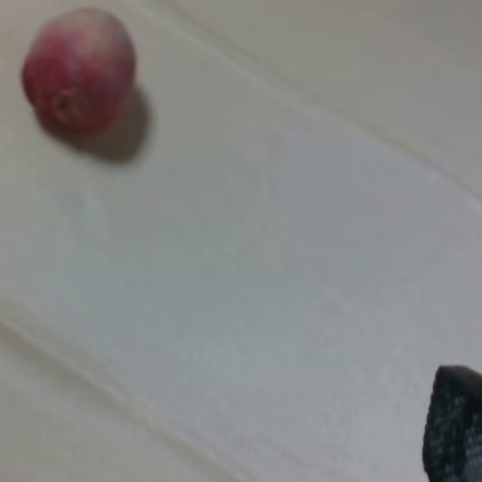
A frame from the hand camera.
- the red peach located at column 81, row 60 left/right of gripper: Left.
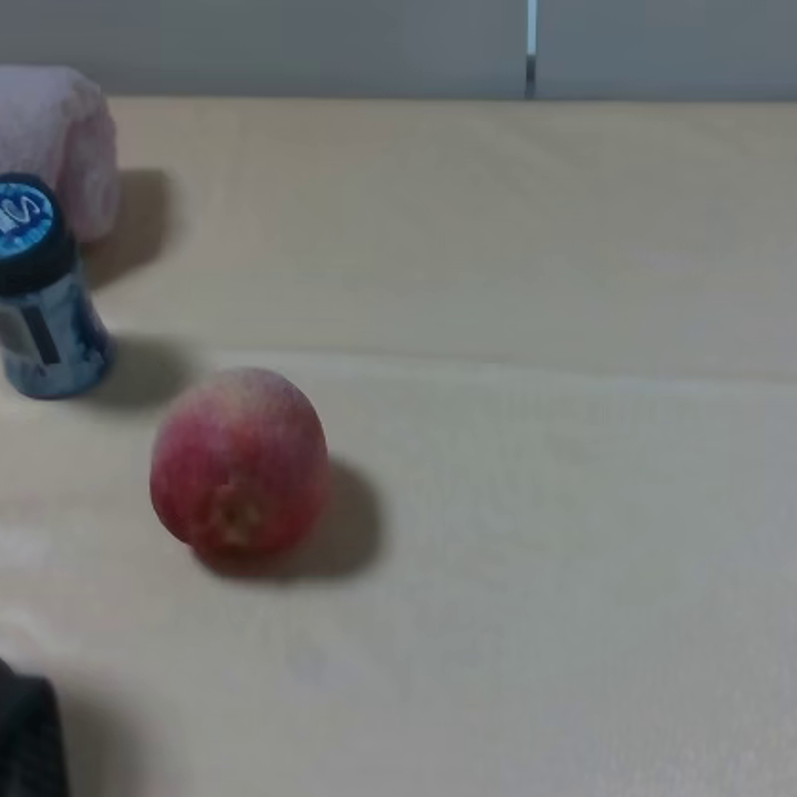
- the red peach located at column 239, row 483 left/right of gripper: Left.
